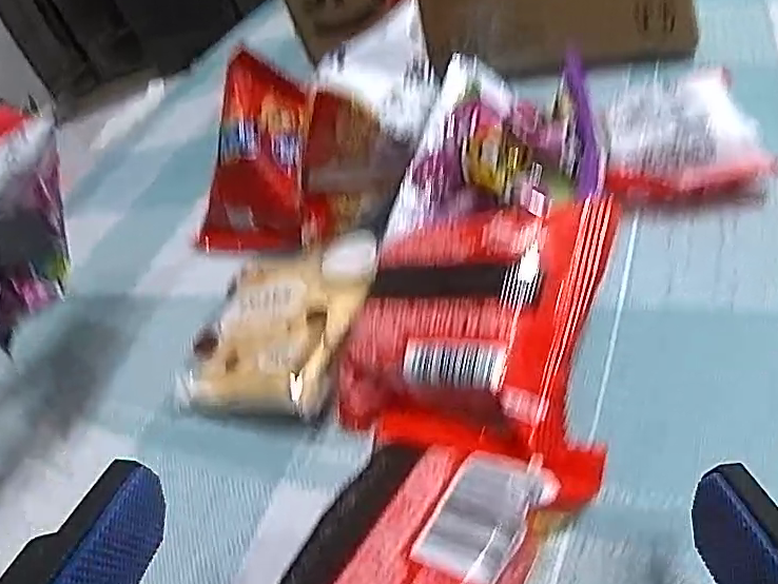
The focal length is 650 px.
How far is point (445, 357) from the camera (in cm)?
17.1
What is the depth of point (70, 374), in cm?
30.2
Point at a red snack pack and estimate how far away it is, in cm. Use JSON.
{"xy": [477, 309], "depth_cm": 17.1}
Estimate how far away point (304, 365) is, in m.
0.208
